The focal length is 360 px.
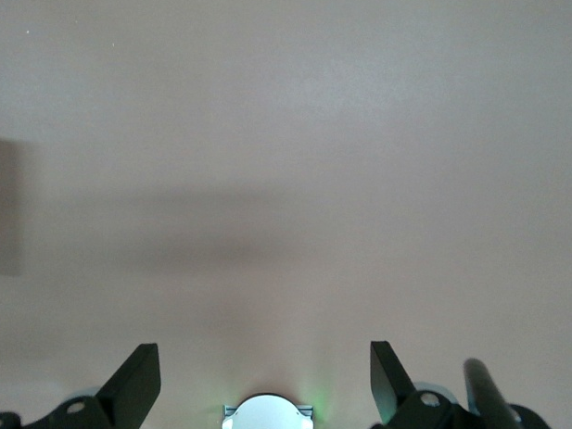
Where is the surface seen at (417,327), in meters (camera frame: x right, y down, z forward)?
(0.257, 0.221, 0.695)

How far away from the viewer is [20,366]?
73.2 cm

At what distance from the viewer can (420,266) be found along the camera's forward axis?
0.666 metres

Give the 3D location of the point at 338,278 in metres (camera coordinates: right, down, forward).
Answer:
(0.099, 0.121, 0.675)

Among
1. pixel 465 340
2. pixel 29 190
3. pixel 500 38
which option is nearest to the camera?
pixel 500 38

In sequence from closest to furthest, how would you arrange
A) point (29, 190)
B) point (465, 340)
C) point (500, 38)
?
point (500, 38), point (29, 190), point (465, 340)

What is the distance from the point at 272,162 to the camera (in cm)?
62.8

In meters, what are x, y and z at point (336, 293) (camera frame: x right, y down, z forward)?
(0.095, 0.150, 0.682)

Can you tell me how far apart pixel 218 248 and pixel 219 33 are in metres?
0.367

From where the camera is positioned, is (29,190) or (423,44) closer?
(423,44)

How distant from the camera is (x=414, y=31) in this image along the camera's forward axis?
1.889ft

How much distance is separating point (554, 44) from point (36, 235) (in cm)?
96.0

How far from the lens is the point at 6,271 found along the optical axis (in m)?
0.684

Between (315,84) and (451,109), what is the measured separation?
234 millimetres

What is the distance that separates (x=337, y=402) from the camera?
73.8 cm

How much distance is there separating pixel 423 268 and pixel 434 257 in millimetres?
29

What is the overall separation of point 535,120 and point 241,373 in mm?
718

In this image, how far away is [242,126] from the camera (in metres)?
0.615

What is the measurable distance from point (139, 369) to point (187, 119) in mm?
544

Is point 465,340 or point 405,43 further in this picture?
point 465,340

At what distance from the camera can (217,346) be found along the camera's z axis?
0.713 meters

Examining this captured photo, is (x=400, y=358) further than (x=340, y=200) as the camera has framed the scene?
Yes

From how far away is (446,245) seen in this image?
2.152ft
